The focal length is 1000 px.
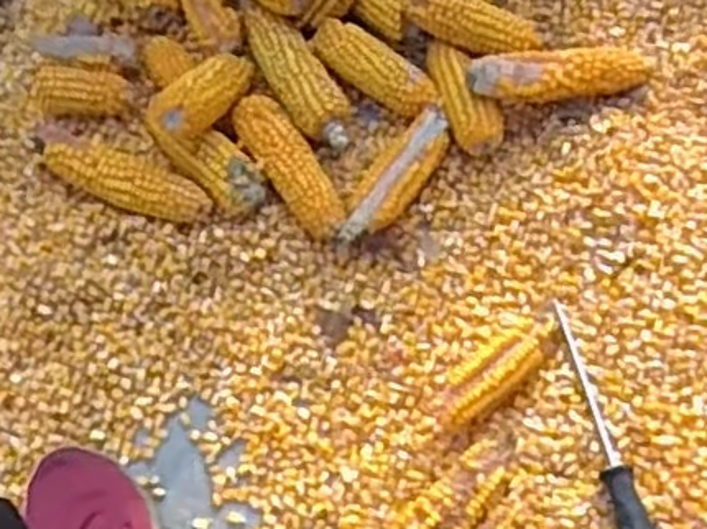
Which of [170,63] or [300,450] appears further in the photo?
[170,63]

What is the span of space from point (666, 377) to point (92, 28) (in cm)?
59.1

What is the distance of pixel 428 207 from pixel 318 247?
0.103m

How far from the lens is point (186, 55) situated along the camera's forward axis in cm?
91.2

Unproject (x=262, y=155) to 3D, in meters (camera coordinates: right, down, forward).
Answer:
(-0.079, -0.095, 0.871)

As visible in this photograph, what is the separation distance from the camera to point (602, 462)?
748 mm

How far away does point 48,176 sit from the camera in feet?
2.941

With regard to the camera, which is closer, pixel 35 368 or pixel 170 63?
pixel 35 368

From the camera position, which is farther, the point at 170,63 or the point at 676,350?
the point at 170,63

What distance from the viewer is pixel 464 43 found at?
0.878m

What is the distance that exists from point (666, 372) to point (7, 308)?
0.538 metres

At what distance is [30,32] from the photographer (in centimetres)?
94.7

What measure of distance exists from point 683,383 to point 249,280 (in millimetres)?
366

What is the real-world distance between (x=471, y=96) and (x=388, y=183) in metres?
0.108

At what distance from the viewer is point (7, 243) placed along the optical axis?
2.830 feet

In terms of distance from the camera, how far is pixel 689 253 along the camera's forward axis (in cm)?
79.6

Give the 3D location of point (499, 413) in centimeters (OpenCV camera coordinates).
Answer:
(11.6, 11.8, 79.2)

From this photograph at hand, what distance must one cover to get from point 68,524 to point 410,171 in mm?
393

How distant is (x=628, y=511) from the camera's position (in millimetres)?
712

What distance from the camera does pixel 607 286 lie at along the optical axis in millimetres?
807

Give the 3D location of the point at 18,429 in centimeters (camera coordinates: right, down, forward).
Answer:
(-27.0, 13.3, 81.5)
